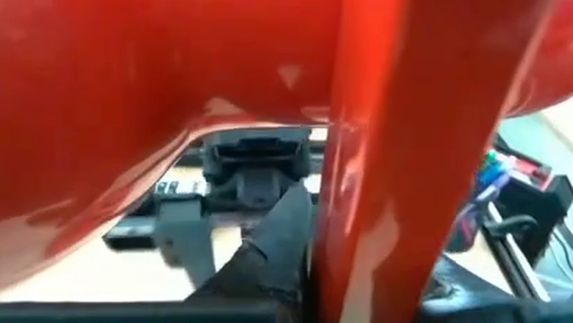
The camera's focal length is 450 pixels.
i need the depth for pixel x=184, y=244
Use a full sentence.
The camera is separated from pixel x=184, y=244 by 11.5 inches.
Now find how far pixel x=241, y=272 is from pixel x=342, y=254. Use a full sentence.
The distance of pixel x=342, y=254 from pixel x=241, y=272 is about 0.7 inches.
depth from camera for pixel x=189, y=227
Use a full sentence.
Pixel x=189, y=227 lies at roughly 11.0 inches from the camera.
Distance, pixel x=117, y=251 to pixel x=184, y=244? Use a full sentence.
The Euclidean distance from pixel x=117, y=251 to pixel x=184, y=244 measures 13.9 inches.
Need to know the nearer one: pixel x=289, y=137 or pixel x=117, y=251. Use a full sentence.
Between pixel x=289, y=137 and pixel x=117, y=251, the one more in the foreground is pixel x=289, y=137.
Check whether the distance from the camera to pixel x=342, y=254 is below 1.5 inches. True or false?
false
Need the farther of pixel x=241, y=272 and pixel x=227, y=309 from the camera. Use a full sentence.
Comparing pixel x=241, y=272 with pixel x=227, y=309, the object at greater depth is pixel x=241, y=272.
